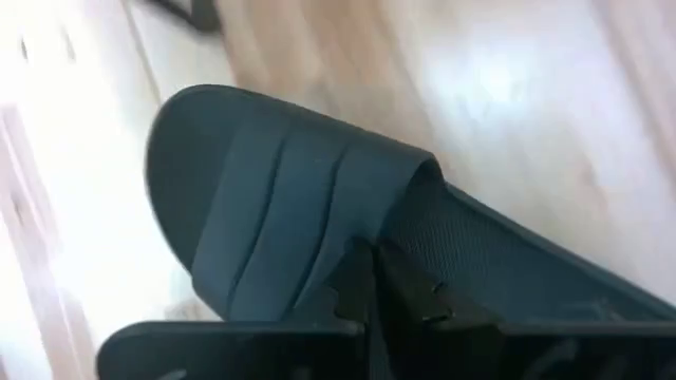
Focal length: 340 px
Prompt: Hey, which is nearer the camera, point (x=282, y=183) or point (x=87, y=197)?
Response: Point (x=282, y=183)

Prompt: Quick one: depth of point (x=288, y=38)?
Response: Approximately 164mm

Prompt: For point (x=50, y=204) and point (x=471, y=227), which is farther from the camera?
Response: Point (x=50, y=204)

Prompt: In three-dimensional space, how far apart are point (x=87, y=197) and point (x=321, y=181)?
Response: Approximately 152mm

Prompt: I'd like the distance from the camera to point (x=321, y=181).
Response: Approximately 125mm

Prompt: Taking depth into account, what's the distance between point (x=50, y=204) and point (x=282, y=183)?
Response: Approximately 162mm

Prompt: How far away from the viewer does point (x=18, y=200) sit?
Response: Approximately 205mm

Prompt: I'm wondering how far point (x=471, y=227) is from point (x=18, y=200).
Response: Approximately 254mm

